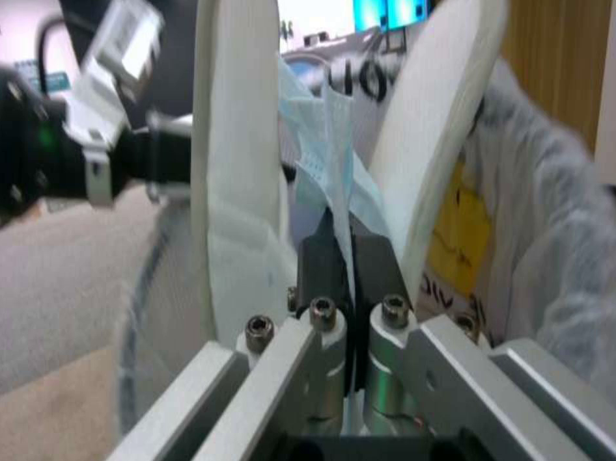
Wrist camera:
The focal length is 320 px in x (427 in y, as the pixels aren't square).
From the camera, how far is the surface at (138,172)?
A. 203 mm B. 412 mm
A. 203 mm
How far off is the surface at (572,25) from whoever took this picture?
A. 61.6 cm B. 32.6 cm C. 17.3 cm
A. 61.6 cm
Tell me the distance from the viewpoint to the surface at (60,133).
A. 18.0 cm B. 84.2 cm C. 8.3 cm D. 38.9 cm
A. 18.0 cm
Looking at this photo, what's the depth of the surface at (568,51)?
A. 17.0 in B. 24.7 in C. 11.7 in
B. 24.7 in
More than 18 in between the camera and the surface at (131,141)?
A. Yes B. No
B. No
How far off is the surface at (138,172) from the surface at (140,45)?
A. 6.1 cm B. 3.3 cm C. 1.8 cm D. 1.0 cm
A. 6.1 cm
